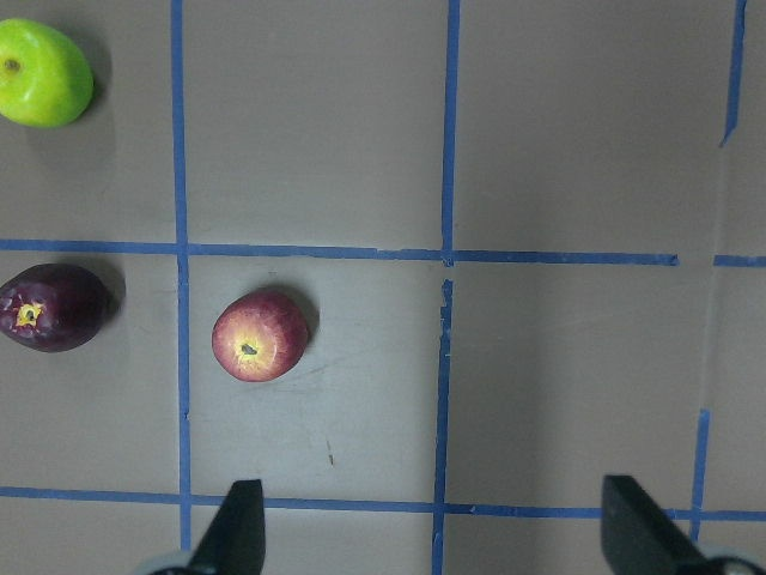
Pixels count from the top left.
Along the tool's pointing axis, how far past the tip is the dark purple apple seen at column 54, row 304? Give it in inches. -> 11.1 in
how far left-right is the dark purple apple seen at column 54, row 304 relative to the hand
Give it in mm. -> 279 mm to the left
